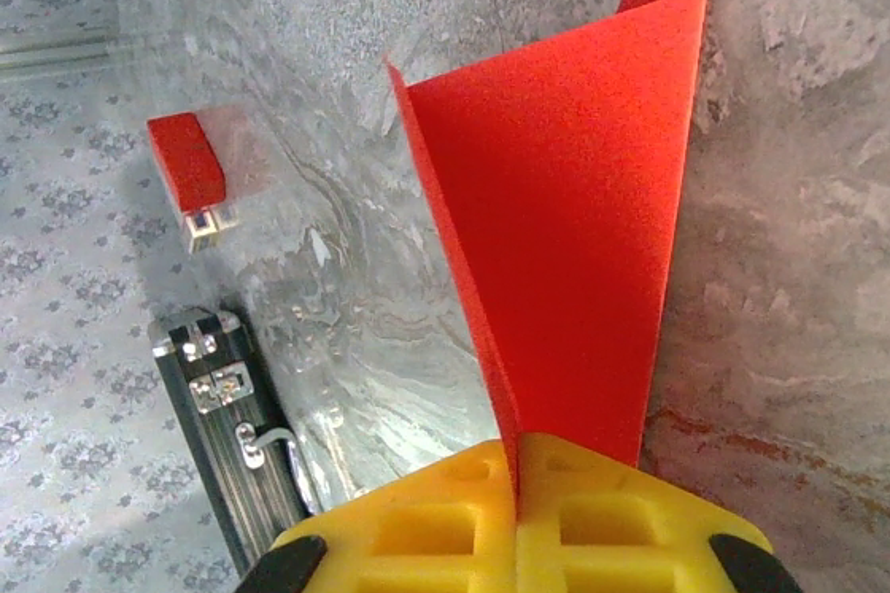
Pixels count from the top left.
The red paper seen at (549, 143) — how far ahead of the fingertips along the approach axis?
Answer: 32 mm.
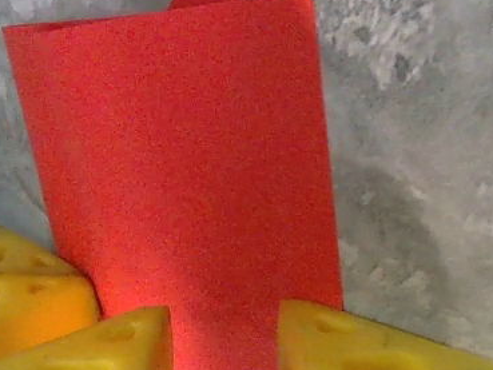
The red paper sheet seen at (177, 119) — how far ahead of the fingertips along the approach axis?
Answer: 14 mm.
